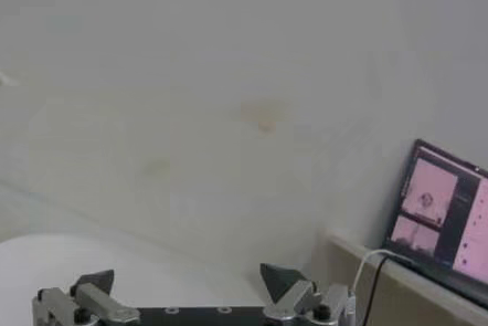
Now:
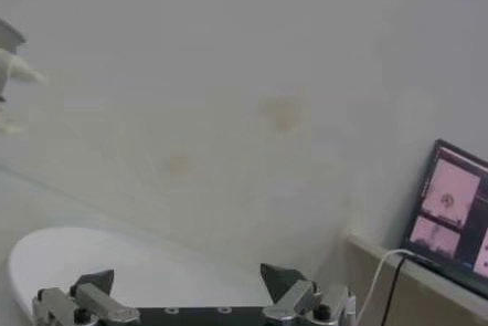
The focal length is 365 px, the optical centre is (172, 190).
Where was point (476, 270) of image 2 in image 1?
[455, 268]
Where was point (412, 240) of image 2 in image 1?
[393, 239]
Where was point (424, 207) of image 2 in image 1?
[404, 206]
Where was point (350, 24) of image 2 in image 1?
[329, 26]
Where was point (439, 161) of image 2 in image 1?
[419, 161]
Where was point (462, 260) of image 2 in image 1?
[441, 258]
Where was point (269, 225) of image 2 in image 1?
[252, 228]
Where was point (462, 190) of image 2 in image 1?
[440, 189]
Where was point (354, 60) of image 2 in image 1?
[334, 61]
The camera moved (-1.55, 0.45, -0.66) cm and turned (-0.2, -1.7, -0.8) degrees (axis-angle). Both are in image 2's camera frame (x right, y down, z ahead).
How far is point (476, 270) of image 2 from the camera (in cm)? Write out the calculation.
Match in image 1: (455, 268)
Lens distortion: small
Corrected for the turn = (455, 268) rotated by (0.2, 1.7, 0.8) degrees = (471, 273)
Disparity in x = 471 - 476 = -5 px, too small to triangulate
Depth by eye ~ 76.2 cm
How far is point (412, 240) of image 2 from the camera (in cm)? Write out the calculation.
Match in image 1: (393, 239)
Lens distortion: small
Corrected for the turn = (393, 239) rotated by (0.2, 1.7, 0.8) degrees = (407, 242)
Disparity in x = 407 - 412 = -5 px, too small to triangulate
Depth by eye ~ 74.2 cm
